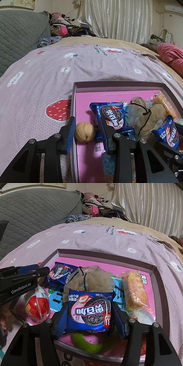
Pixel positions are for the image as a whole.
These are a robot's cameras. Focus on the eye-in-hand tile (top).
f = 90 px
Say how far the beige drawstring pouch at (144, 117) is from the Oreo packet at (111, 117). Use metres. 0.058 m
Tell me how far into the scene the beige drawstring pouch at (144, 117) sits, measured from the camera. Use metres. 0.118 m
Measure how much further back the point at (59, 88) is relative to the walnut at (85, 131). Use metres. 0.096 m
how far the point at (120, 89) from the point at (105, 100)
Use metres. 0.058 m
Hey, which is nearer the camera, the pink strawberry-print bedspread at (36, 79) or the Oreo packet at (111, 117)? the Oreo packet
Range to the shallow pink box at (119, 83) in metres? 0.213 m
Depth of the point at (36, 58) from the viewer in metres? 0.366 m
